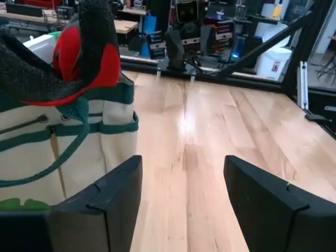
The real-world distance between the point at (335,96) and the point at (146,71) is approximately 23.9 inches.
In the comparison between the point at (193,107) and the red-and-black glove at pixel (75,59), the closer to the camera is the red-and-black glove at pixel (75,59).
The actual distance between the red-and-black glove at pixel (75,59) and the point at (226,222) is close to 9.4 inches.
